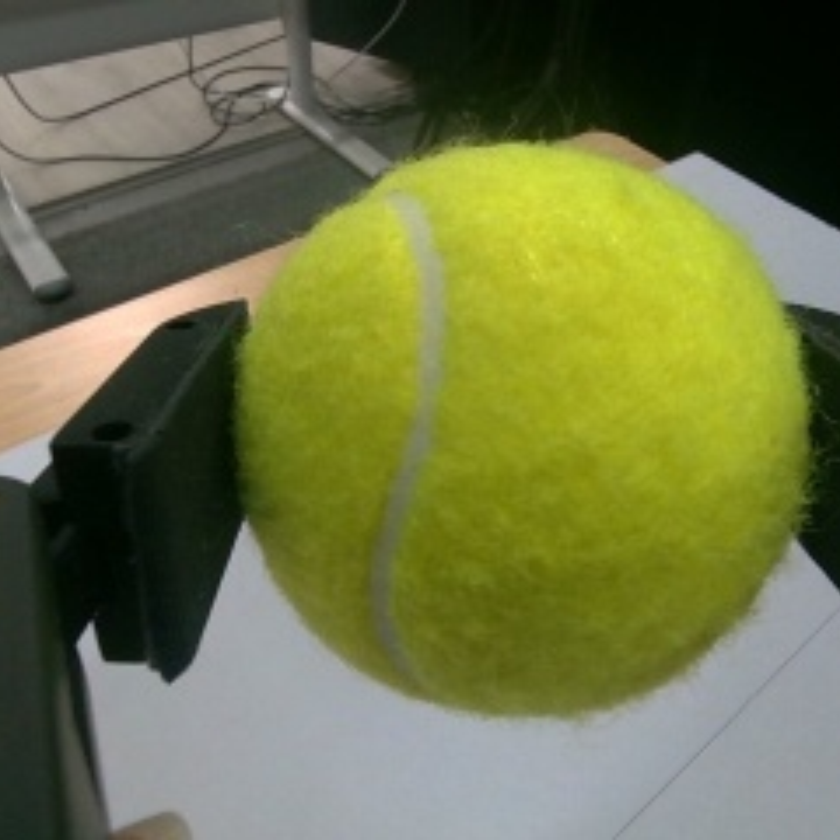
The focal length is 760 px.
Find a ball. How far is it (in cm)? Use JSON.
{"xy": [523, 421], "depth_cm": 7.5}
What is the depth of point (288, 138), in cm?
196.0
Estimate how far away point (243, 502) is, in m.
0.099
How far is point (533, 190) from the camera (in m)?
0.083
